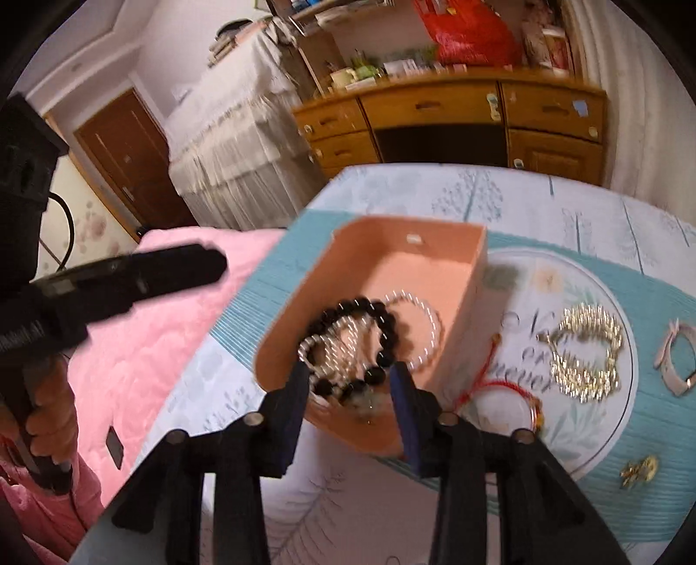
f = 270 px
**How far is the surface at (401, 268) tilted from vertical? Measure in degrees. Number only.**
88

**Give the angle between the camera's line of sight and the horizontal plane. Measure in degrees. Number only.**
44

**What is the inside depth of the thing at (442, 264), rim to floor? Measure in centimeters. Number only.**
4.5

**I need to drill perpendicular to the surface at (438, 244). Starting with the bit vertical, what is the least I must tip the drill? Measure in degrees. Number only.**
86

